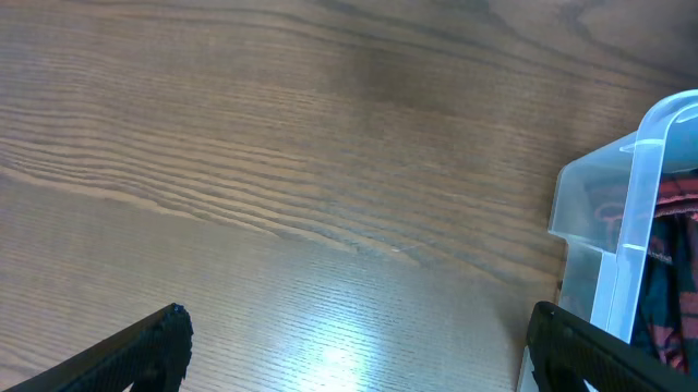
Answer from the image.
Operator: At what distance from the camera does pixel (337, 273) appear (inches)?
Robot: 13.2 in
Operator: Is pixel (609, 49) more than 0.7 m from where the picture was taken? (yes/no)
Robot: no
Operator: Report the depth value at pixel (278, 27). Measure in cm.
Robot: 35.0 cm
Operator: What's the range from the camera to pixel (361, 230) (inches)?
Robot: 13.2 in
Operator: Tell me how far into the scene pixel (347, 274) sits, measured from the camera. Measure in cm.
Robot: 33.4 cm
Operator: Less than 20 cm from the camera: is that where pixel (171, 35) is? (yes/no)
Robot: no
